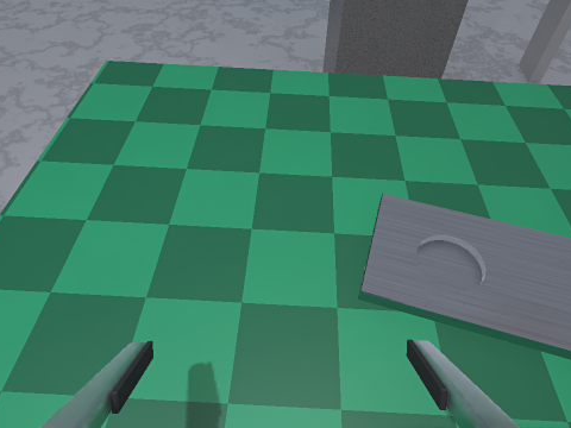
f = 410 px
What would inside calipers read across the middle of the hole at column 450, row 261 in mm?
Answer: 37
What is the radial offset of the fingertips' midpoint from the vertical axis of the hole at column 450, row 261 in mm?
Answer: 114
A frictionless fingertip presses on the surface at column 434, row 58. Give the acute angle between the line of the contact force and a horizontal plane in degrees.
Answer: 0
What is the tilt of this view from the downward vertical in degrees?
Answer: 42
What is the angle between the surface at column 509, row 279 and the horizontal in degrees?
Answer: 0
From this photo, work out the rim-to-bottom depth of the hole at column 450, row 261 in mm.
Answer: 5
